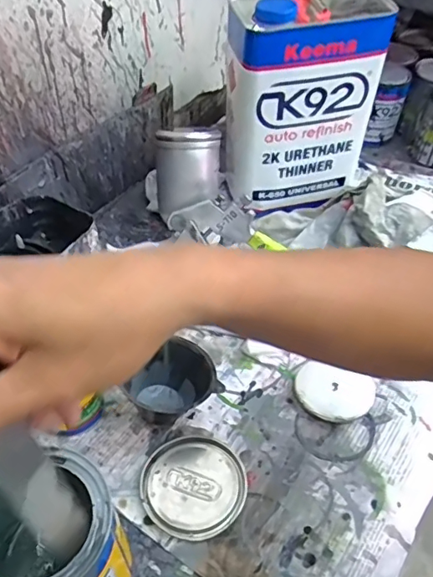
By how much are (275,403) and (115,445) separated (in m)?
0.169

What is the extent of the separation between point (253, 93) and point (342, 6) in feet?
0.453

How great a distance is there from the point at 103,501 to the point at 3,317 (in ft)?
0.584

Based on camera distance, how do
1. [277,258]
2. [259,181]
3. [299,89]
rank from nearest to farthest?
1. [277,258]
2. [299,89]
3. [259,181]

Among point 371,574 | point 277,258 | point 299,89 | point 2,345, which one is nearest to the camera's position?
point 2,345

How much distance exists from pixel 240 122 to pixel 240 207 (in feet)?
0.386

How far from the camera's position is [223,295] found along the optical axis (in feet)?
0.826

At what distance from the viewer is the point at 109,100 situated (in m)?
0.680

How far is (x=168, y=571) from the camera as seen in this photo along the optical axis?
0.409m

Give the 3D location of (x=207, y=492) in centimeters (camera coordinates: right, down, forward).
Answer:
(-0.8, 18.7, 44.3)

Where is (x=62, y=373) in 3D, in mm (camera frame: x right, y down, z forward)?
(-72, 40, 228)

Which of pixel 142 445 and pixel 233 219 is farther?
pixel 233 219

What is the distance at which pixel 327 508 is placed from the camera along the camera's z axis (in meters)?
0.439

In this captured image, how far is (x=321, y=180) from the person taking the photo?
69.3cm

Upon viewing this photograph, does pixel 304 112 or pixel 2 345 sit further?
pixel 304 112

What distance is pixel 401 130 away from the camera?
1104mm

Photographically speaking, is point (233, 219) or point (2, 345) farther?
point (233, 219)

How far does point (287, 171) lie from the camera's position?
66.6cm

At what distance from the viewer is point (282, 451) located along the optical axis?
0.481m

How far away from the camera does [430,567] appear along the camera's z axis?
1.328 meters

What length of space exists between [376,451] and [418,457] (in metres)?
0.042

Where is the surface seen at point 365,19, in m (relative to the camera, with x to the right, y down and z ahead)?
(0.151, -0.271, 0.551)

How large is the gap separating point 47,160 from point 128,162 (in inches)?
5.82
